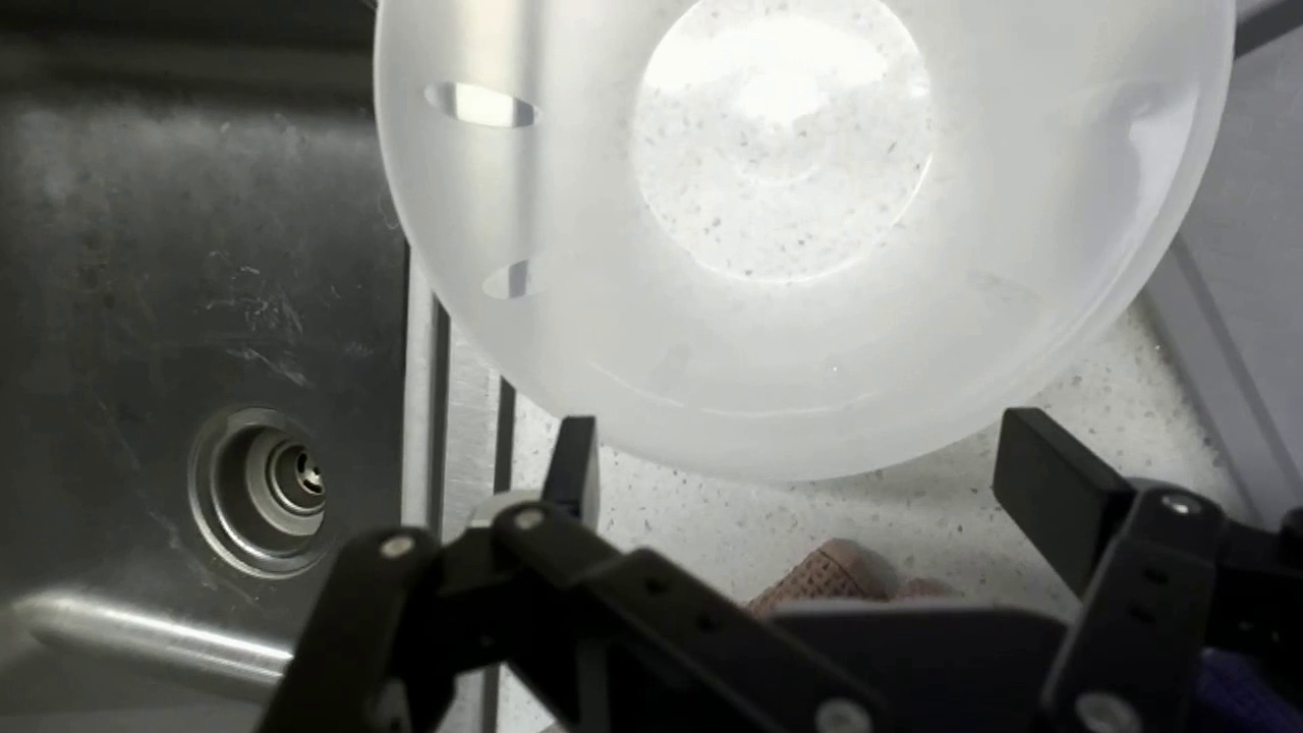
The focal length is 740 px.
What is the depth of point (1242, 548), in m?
0.109
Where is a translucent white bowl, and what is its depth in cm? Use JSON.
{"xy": [785, 215], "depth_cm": 26.5}
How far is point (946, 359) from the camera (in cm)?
20.4
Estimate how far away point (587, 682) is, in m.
0.098
